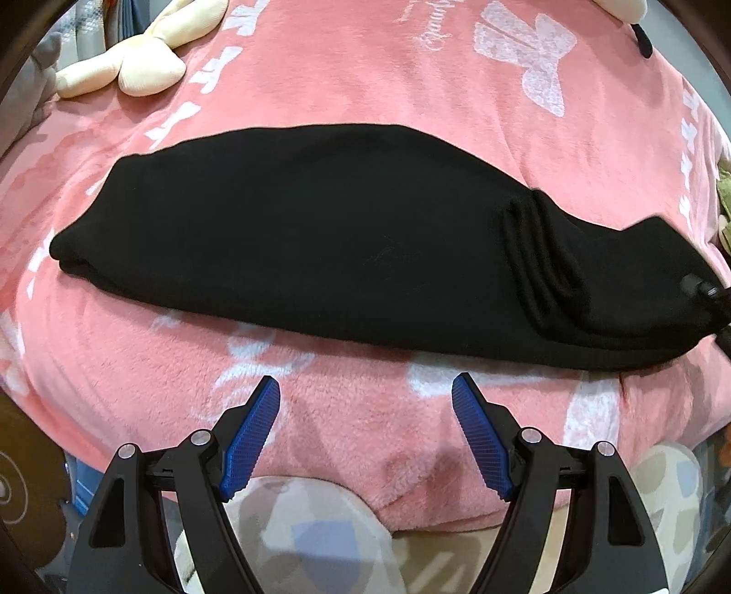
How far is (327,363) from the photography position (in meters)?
0.140

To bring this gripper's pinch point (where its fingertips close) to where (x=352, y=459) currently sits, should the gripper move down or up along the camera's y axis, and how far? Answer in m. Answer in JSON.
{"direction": "down", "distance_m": 0.041}

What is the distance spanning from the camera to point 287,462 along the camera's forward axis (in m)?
0.128

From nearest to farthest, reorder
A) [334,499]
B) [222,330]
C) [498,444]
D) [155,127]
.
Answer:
1. [498,444]
2. [334,499]
3. [222,330]
4. [155,127]

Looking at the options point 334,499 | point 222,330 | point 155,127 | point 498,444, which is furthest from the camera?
point 155,127

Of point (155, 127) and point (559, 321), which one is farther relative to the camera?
point (155, 127)

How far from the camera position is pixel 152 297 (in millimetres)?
144

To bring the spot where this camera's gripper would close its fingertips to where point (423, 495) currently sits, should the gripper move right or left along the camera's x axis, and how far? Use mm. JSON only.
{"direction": "right", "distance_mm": 31}

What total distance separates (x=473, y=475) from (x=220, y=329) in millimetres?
158

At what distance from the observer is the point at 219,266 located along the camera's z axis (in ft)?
0.484

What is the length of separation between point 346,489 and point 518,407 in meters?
0.103

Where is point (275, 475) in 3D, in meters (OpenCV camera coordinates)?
(-0.048, 0.089, 0.127)

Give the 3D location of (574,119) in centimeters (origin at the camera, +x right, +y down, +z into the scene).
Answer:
(40.0, -36.3, 34.4)

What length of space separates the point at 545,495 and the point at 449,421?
0.270 feet

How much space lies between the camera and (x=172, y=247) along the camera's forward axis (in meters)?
0.156

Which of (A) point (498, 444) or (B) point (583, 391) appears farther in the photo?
(B) point (583, 391)

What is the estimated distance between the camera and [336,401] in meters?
0.134

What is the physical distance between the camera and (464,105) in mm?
347

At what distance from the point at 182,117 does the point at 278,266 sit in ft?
1.420

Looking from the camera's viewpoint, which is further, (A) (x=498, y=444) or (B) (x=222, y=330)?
(B) (x=222, y=330)

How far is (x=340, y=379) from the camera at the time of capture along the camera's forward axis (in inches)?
5.40

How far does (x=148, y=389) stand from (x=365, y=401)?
134 mm

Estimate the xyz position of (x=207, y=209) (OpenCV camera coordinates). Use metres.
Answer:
(-0.111, -0.068, 0.167)

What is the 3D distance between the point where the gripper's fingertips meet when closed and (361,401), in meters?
0.012

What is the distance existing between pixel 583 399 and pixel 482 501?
0.303 ft

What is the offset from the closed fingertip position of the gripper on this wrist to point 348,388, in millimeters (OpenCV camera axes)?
(-9, 5, 5)

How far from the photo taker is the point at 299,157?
0.184 metres
